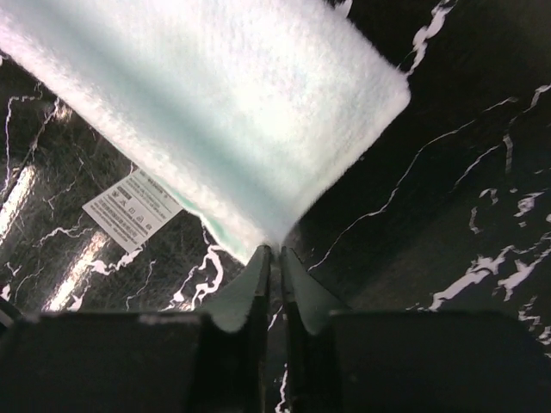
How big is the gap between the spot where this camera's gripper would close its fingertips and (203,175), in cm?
4.9

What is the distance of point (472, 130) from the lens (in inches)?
6.13

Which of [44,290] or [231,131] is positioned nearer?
[231,131]

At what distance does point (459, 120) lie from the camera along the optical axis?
0.511ft

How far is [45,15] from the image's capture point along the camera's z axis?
0.528 feet

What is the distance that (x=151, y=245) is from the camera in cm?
20.6

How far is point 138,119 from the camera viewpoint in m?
0.157

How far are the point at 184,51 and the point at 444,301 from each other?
18.3 cm

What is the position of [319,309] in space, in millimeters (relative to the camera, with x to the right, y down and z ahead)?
(10, 24, 80)

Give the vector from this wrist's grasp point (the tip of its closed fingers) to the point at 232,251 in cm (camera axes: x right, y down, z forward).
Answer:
(-2.3, 0.3, 3.5)

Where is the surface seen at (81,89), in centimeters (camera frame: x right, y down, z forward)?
(-9.2, -5.6, 15.5)

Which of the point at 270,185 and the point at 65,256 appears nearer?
the point at 270,185

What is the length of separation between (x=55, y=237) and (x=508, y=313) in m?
0.273

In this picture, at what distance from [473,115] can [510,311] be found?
103mm

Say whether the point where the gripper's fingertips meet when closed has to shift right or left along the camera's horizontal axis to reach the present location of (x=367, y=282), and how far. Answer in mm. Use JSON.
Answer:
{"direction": "right", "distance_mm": 50}

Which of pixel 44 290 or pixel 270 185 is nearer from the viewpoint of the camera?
pixel 270 185

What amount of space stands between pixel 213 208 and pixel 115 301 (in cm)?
12.2

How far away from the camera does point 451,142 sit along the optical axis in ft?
0.521

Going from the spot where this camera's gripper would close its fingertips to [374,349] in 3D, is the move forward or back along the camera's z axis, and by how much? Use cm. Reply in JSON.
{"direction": "back", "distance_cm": 10.5}

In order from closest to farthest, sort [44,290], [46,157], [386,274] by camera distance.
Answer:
[386,274], [46,157], [44,290]

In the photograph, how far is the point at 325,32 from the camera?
0.471 ft

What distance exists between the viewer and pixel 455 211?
0.167 meters

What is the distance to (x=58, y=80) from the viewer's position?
0.511 ft

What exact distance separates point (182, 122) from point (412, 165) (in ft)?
0.373

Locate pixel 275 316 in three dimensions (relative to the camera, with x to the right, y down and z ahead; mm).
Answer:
(-2, 63, 201)

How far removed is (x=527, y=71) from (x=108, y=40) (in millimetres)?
192

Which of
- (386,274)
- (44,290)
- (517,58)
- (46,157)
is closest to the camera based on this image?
(517,58)
